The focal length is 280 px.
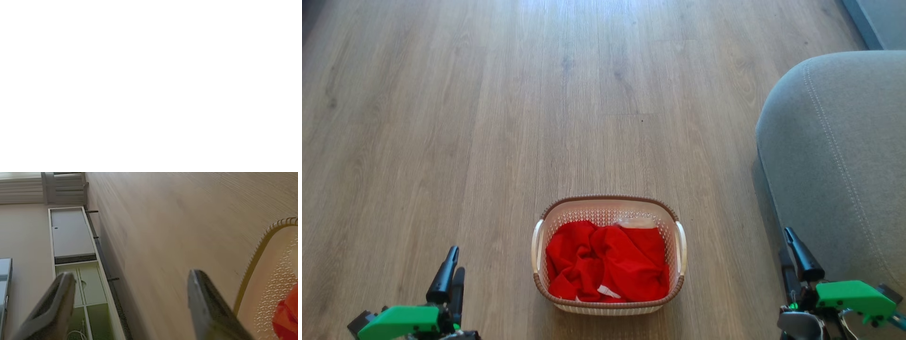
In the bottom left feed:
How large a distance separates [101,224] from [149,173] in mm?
1652

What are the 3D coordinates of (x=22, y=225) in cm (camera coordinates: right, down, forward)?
(-146.9, -35.2, 316.8)

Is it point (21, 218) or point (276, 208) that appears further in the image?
point (21, 218)

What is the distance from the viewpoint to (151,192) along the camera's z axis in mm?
1329

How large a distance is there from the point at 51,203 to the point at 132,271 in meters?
2.120

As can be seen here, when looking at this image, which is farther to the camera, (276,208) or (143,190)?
(143,190)

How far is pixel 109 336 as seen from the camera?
1.959 m

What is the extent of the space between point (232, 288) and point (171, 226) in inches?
17.25

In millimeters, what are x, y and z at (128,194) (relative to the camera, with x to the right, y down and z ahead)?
(-126, -382, 1729)

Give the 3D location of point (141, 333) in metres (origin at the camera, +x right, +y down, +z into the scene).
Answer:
(-0.050, 0.516, 1.927)

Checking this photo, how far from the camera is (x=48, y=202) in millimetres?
3520

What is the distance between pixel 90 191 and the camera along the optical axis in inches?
135.46

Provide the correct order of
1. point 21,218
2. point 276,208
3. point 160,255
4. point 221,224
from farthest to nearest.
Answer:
1. point 21,218
2. point 160,255
3. point 221,224
4. point 276,208

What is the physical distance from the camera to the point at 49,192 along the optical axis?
11.341ft

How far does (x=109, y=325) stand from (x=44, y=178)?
228.0cm

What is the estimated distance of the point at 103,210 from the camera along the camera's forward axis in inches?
104.74

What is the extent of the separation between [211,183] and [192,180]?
0.114 metres

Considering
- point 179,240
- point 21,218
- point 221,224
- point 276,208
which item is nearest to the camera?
point 276,208

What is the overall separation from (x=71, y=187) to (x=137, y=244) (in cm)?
217.3

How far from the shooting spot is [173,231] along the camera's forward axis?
1154 mm

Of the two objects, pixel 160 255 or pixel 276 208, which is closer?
pixel 276 208

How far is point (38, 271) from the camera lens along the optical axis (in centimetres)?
251.5

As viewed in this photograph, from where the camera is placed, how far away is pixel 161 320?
4.839 ft
